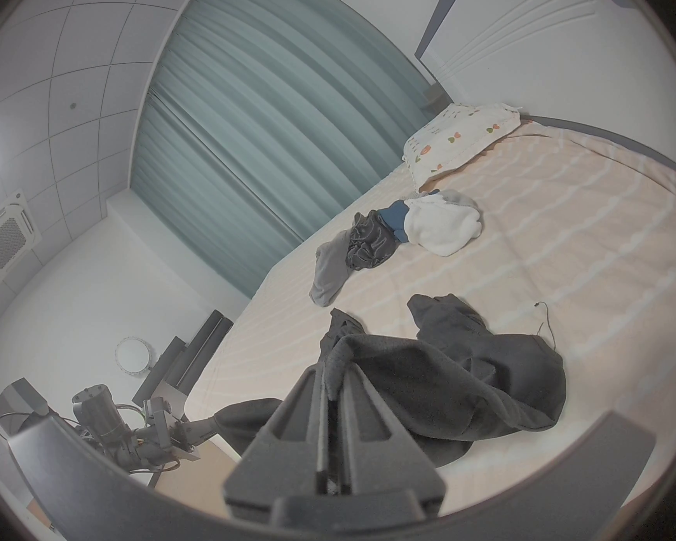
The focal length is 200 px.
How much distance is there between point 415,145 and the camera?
78.7 cm

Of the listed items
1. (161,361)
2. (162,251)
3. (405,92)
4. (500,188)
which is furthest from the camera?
(162,251)

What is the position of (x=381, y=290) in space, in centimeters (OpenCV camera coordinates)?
(10.2, 4.7, 46.8)

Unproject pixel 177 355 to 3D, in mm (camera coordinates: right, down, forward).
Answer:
(-1995, 1101, 1977)

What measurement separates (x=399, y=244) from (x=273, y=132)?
4.933 feet

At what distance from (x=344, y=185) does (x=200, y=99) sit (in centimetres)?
159.7

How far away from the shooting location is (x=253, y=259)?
2380 millimetres

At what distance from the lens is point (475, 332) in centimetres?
21.7

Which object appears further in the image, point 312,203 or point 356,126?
point 312,203

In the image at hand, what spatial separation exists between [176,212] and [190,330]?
5.605 ft

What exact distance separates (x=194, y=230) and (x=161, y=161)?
1011mm

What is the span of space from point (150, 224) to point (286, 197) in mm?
2336

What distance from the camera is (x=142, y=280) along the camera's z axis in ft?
7.098

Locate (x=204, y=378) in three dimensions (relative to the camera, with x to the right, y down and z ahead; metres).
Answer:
(-0.802, 0.669, 0.995)

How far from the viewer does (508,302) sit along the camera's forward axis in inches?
8.86

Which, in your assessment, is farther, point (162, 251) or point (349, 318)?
point (162, 251)

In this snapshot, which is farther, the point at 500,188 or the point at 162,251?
the point at 162,251

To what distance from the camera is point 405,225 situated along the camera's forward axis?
40.0 cm

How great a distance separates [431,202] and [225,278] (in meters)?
3.113

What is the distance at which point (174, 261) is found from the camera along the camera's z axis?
7.706 feet

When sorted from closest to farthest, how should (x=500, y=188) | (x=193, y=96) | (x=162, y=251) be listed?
1. (x=500, y=188)
2. (x=193, y=96)
3. (x=162, y=251)

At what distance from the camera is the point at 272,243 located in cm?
212.9

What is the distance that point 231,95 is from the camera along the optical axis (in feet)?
3.917
